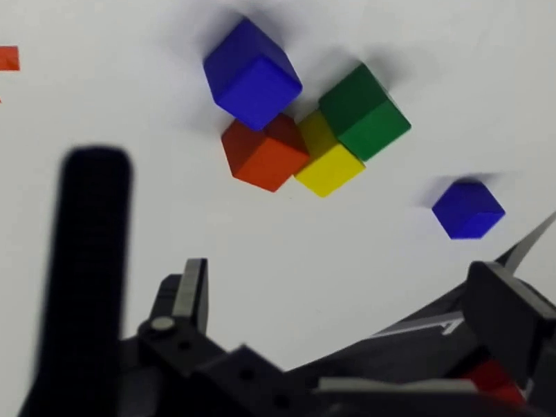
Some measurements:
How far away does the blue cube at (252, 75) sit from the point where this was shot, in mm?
325 mm.
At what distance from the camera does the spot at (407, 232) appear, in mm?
656 mm.
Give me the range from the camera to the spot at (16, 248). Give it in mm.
458 mm.
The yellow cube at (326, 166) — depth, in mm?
420 mm.
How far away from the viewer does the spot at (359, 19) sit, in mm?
378 mm.
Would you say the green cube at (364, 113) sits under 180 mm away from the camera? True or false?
False.
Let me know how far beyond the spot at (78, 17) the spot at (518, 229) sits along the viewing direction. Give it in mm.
433 mm.
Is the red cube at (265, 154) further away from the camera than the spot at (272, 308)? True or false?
False.
